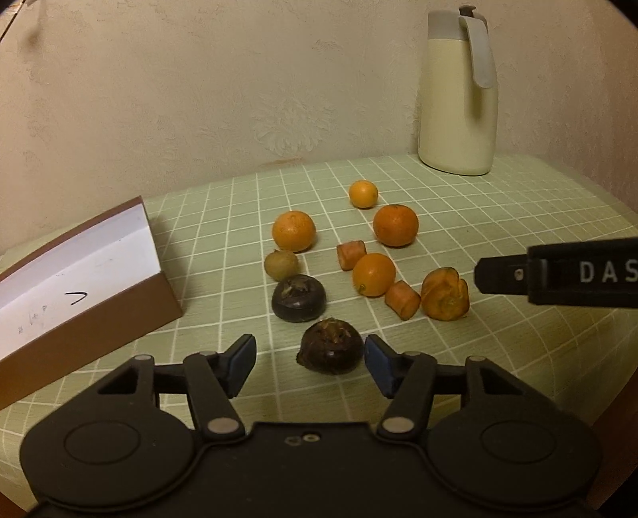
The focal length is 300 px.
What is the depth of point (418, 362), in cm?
9.3
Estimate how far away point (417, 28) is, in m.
0.360
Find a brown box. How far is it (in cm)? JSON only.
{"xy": [94, 290], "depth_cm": 25.8}
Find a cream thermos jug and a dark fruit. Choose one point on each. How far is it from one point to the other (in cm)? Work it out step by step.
Cream thermos jug: pixel (459, 94), depth ≈ 32.6 cm
Dark fruit: pixel (331, 344), depth ≈ 16.7 cm
Offset in the image plane ≈ 34.9 cm
Depth offset = 32.6 − 16.7 = 15.9 cm
Straight-line distance = √(offset in the image plane² + depth offset²) = √(34.9² + 15.9²) = 38.4 cm
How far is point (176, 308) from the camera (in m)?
0.217
